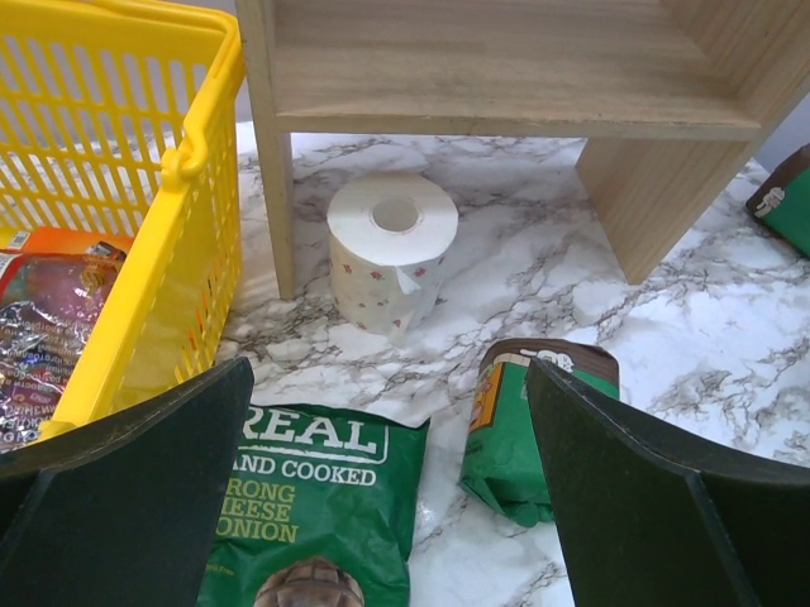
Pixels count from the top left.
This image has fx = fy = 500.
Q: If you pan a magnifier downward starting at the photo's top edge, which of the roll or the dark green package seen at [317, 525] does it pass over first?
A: The roll
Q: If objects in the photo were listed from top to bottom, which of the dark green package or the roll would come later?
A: The dark green package
